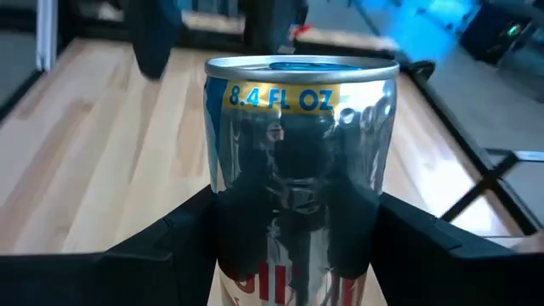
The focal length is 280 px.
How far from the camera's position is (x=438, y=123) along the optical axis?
1.769ft

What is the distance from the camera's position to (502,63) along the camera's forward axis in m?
2.817

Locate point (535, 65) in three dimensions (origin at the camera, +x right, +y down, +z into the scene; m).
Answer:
(2.634, -0.849, 2.712)

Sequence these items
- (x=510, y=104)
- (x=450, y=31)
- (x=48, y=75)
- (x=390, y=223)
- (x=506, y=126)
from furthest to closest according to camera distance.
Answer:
(x=450, y=31), (x=510, y=104), (x=506, y=126), (x=48, y=75), (x=390, y=223)

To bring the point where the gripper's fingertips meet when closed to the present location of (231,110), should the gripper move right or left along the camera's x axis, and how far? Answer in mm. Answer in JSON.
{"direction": "left", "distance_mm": 20}

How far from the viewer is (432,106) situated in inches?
22.63

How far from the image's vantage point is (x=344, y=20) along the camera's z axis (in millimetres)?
3027

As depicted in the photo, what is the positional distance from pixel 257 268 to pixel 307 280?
0.56 inches

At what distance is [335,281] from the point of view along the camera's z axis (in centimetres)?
7.8

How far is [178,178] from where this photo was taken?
1.178 feet

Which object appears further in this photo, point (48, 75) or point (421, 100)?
point (421, 100)

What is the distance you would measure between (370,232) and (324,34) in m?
0.737

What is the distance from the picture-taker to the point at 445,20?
10.773 ft

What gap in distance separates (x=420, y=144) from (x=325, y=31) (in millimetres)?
421

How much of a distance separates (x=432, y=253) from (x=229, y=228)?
5.1 centimetres

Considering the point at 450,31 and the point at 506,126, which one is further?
the point at 450,31

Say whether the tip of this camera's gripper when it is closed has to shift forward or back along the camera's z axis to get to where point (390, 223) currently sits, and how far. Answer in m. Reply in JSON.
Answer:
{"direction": "back", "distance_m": 0.029}

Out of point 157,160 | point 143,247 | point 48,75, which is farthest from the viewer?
point 48,75

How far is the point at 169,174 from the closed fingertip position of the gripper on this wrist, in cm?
28.9

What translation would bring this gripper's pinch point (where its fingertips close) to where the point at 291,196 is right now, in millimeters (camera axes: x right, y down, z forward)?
(-5, -7, -41)

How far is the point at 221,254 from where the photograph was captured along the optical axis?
0.086 meters

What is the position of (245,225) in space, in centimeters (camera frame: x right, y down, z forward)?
(-0.7, 2.0, 7.4)

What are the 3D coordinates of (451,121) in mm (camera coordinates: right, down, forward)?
(353, -57, 531)

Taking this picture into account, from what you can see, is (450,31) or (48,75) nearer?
(48,75)

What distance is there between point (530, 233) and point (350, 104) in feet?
1.572

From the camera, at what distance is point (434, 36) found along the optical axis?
3.108 m
